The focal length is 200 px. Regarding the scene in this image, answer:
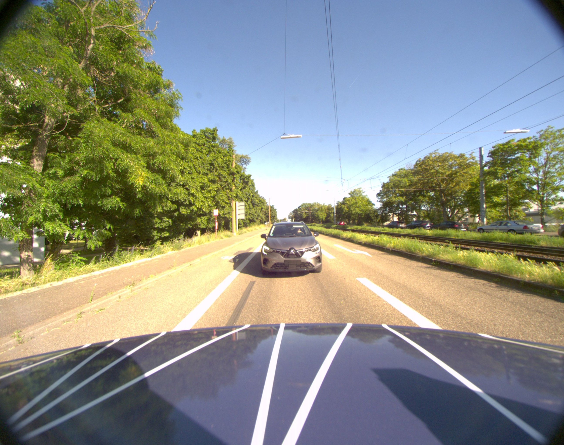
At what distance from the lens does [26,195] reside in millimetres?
6154

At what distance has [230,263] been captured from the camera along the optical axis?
871 centimetres

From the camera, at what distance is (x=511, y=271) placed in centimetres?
450

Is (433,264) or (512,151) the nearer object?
(433,264)

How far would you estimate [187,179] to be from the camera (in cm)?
1253

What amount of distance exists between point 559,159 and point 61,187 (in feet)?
143

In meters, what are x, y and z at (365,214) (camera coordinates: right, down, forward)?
(27.98, -3.46, 67.14)

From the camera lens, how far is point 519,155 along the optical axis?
21929mm

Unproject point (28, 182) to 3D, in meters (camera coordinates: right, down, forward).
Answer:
(-6.99, -1.16, 5.44)

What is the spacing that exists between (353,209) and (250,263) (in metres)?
66.2

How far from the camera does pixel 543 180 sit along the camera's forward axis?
78.8 feet

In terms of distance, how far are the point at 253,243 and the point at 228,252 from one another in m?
5.03

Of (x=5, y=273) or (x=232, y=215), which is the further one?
(x=232, y=215)

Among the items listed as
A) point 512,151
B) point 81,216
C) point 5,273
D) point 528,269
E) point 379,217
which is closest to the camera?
point 528,269

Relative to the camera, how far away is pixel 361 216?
2700 inches

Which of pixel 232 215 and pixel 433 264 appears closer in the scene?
pixel 433 264

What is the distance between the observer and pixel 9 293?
4.92 metres

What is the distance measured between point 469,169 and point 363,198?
116 feet

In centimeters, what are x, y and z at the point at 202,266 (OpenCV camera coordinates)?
(-333, 174, 817)

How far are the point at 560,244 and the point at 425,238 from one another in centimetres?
723

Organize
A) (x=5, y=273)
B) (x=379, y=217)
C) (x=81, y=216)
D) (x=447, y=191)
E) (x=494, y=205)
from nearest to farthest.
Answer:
1. (x=81, y=216)
2. (x=5, y=273)
3. (x=494, y=205)
4. (x=447, y=191)
5. (x=379, y=217)

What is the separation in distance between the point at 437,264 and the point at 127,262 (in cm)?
1174

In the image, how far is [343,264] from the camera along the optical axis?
24.8 ft
